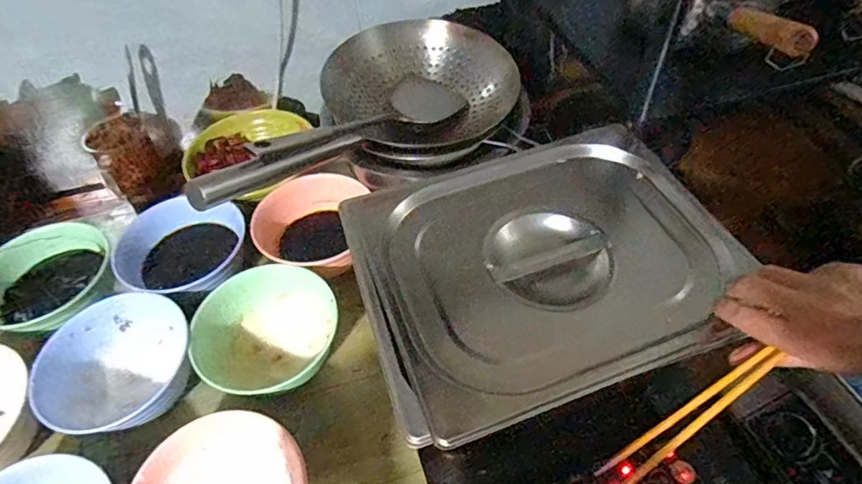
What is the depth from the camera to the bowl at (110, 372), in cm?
59.8
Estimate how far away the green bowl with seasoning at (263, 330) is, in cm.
61.6
